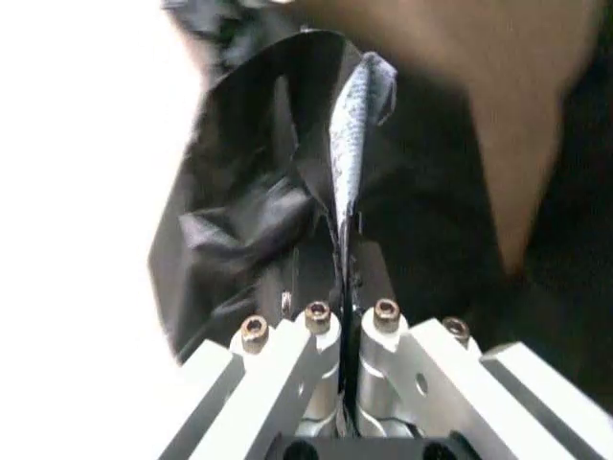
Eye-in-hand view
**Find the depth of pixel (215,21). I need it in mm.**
226

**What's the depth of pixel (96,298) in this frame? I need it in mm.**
247

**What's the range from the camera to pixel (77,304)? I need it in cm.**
24.2

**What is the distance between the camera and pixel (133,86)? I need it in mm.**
240

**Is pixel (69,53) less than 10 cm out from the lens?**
no

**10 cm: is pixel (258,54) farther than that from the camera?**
yes

